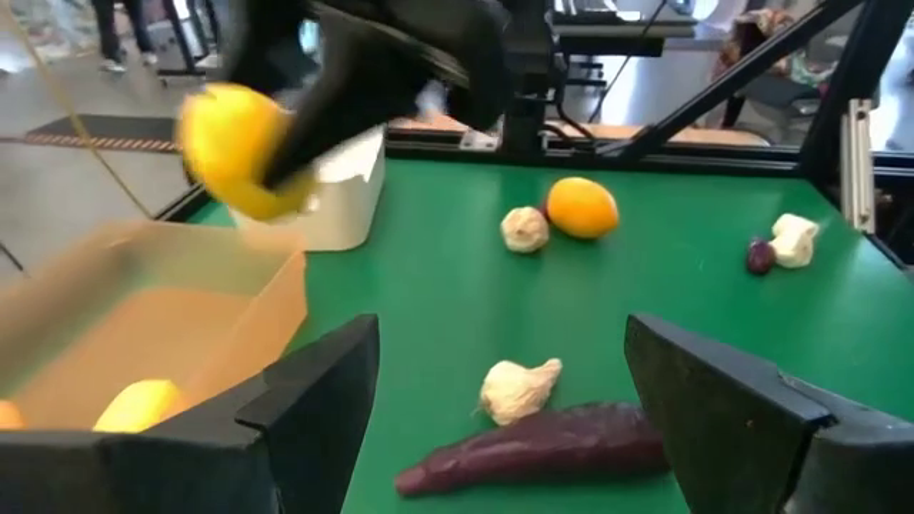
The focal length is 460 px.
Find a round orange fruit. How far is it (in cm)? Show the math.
Pixel: (581, 209)
Edges: (546, 207), (616, 207)
Apparent size = 616 - 546 = 70 px
Physical size: about 6.9 cm
Distance from the camera = focal length * physical size / apparent size = 460 * 6.9 / 70 = 45.3 cm
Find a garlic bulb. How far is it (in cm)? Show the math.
Pixel: (516, 391)
Edges: (479, 394), (549, 390)
Apparent size = sqrt((549 - 479)^2 + (394 - 390)^2) = 70 px
Physical size: about 4.4 cm
Distance from the camera = focal length * physical size / apparent size = 460 * 4.4 / 70 = 28.9 cm
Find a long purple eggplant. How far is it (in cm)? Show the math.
Pixel: (589, 441)
Edges: (527, 417), (532, 478)
Apparent size = sqrt((532 - 527)^2 + (478 - 417)^2) = 61 px
Physical size: about 3.2 cm
Distance from the camera = focal length * physical size / apparent size = 460 * 3.2 / 61 = 24.1 cm
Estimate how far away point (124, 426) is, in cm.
25.4
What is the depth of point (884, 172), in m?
0.572
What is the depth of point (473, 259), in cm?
45.1
